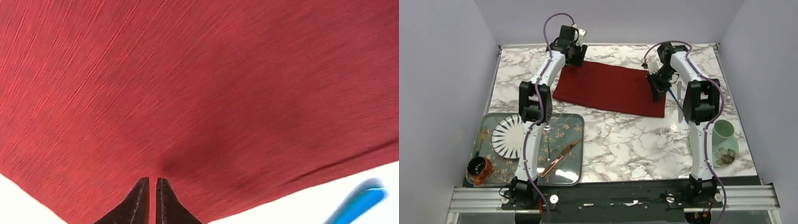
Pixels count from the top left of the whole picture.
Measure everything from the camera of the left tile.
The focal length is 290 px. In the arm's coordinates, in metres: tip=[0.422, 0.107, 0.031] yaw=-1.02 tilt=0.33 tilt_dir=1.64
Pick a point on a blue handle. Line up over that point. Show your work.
Blue handle: pixel (353, 206)
Going straight down, the gripper lands at: (161, 164)
Error right in the image: about 0.097 m
Error up in the image: about -0.002 m
Image right, in the arm's axes = (cos(yaw), sin(yaw)) = (cos(-1.02), sin(-1.02)) = (0.523, -0.852)
Image up, in the arm's axes = (-sin(yaw), cos(yaw)) = (0.852, 0.523)
Move = error right * image right + error up * image up = 0.097 * (0.523, -0.852) + (-0.002) * (0.852, 0.523) = (0.049, -0.084) m
Target = tip + move = (0.422, 0.107) + (0.049, -0.084) = (0.471, 0.023) m
Length of the move = sqrt(0.049^2 + (-0.084)^2) = 0.097 m
Lined up already (within 0.02 m)? 0.097 >= 0.02, so no
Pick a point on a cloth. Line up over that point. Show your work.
Cloth: pixel (149, 63)
Going straight down, the gripper lands at: (161, 164)
Error right in the image: about -0.003 m
Error up in the image: about 0.060 m
Image right, in the arm's axes = (cos(yaw), sin(yaw)) = (cos(-1.02), sin(-1.02)) = (0.523, -0.852)
Image up, in the arm's axes = (-sin(yaw), cos(yaw)) = (0.852, 0.523)
Move = error right * image right + error up * image up = -0.003 * (0.523, -0.852) + 0.060 * (0.852, 0.523) = (0.050, 0.034) m
Target = tip + move = (0.422, 0.107) + (0.050, 0.034) = (0.472, 0.141) m
Length of the move = sqrt(0.050^2 + 0.034^2) = 0.060 m
Lined up already (within 0.02 m)? 0.060 >= 0.02, so no
